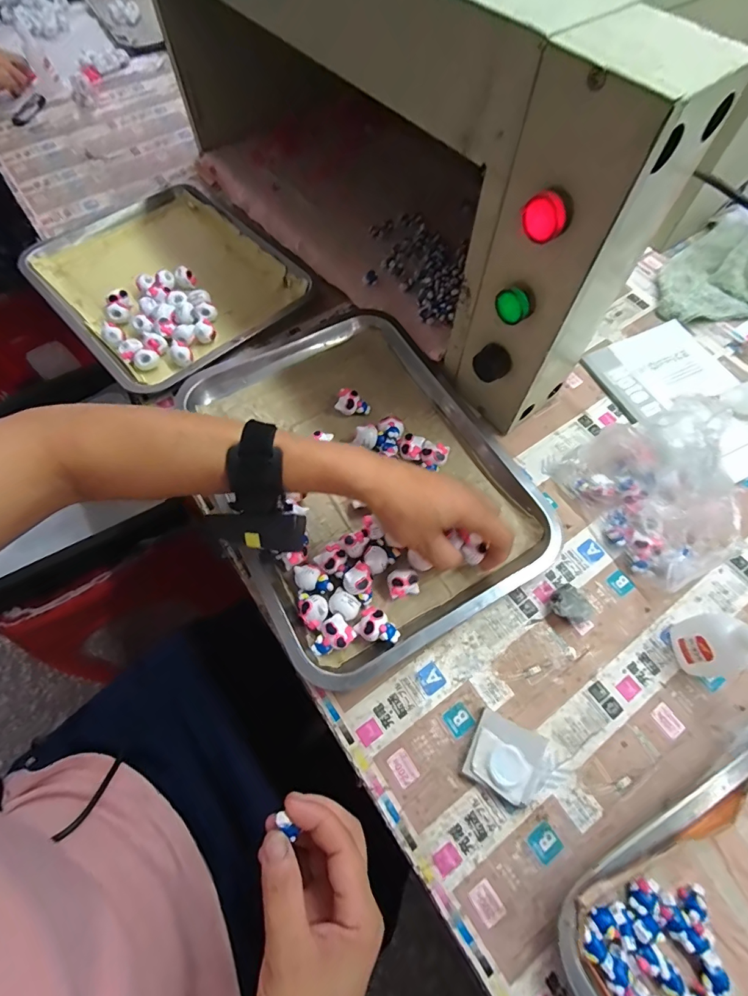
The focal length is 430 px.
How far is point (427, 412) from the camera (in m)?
0.412
